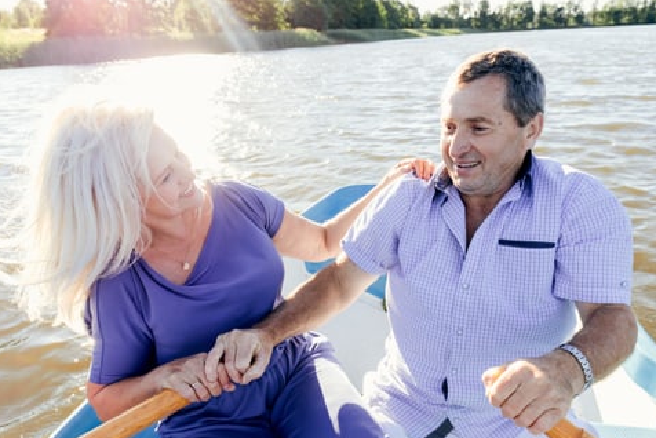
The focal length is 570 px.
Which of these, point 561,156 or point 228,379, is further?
point 561,156

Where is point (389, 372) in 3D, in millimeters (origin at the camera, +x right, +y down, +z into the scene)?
(209, 525, 1910)

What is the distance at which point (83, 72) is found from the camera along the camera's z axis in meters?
23.8

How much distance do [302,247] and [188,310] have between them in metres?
0.59

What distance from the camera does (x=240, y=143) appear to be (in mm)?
9785

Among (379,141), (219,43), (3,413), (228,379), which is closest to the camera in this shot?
(228,379)

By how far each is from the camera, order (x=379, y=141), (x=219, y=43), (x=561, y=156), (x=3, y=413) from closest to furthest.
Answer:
(x=3, y=413) → (x=561, y=156) → (x=379, y=141) → (x=219, y=43)

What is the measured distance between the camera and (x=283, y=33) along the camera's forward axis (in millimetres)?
39603

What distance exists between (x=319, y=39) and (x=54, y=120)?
4327 centimetres

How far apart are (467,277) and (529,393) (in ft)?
1.50

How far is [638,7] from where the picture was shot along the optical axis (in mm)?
69225

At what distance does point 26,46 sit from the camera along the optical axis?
2787 centimetres

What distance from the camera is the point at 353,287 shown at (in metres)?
1.95

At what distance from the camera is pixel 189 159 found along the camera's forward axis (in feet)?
5.59

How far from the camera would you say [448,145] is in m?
1.72

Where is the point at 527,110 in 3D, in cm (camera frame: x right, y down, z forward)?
(57, -30, 165)

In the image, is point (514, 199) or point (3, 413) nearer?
point (514, 199)

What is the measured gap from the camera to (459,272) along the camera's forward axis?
5.50 feet

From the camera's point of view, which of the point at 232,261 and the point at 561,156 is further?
the point at 561,156

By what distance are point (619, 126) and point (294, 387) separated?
8.23 metres

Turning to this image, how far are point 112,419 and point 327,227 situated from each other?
1.10 meters

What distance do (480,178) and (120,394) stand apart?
46.8 inches

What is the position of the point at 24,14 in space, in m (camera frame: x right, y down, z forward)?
(-33.80, -22.58, 66.57)
